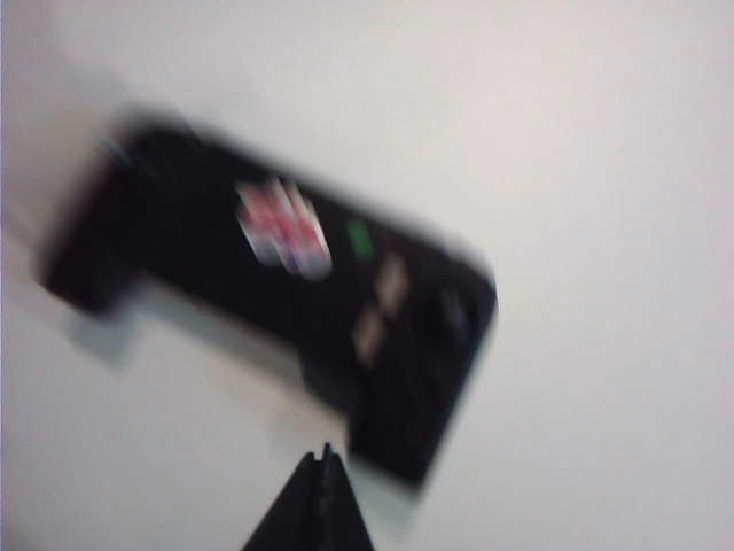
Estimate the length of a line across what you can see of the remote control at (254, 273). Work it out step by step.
Actual size ~ 20.4 cm
Edge pixels: (95, 189), (463, 384)
Apparent size = sqrt((463 - 95)**2 + (384 - 189)**2) = 416 px
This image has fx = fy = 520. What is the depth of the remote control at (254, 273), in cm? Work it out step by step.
Depth = focal length * actual size / apparent size = 520 * 20.4 / 416 = 25.5 cm
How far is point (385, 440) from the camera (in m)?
0.230
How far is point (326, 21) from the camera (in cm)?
29.1
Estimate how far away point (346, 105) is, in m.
0.287
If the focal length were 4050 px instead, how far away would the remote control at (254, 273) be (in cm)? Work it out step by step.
Depth = focal length * actual size / apparent size = 4050 * 20.4 / 416 = 198.6 cm
